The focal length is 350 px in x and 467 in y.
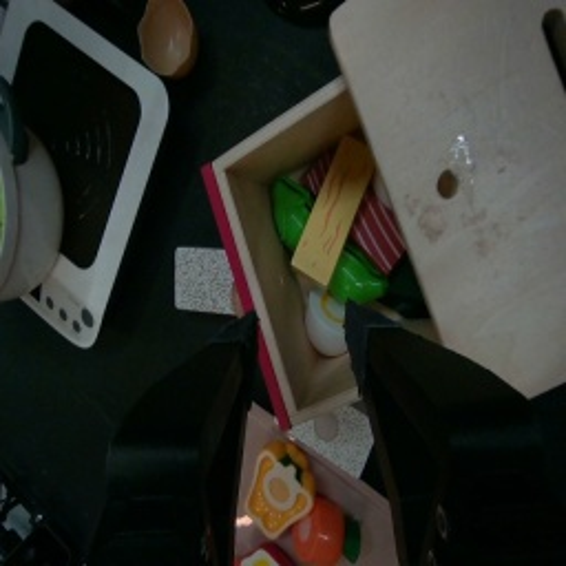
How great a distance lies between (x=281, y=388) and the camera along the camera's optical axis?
193mm

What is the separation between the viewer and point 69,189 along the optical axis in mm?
295

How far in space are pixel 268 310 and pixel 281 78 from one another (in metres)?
0.158

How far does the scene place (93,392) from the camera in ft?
1.149

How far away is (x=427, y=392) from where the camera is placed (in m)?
0.081

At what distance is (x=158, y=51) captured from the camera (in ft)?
0.907

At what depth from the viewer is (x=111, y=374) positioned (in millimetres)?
343

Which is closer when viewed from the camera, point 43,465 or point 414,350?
point 414,350

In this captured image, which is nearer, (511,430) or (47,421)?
(511,430)

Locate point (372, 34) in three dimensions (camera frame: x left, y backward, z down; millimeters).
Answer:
(-40, -153, -83)

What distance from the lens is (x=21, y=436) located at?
38.2 centimetres

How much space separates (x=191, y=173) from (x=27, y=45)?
0.524 feet

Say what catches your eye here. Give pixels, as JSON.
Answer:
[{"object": "open drawer", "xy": [281, 288]}]

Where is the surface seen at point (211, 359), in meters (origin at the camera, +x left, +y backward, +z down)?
(0.021, -0.102, 0.017)

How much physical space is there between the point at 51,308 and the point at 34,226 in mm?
74

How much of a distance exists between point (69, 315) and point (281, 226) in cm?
21.2

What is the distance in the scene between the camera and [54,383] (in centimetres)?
36.3
